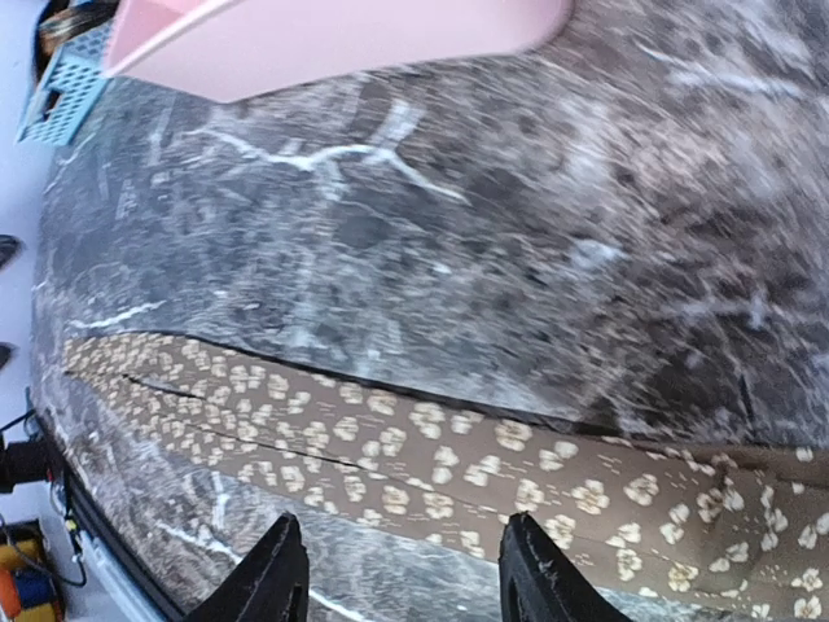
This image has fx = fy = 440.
Check whether the fabric near (704,525) sits less than 52mm away from the jaw tips. -> no
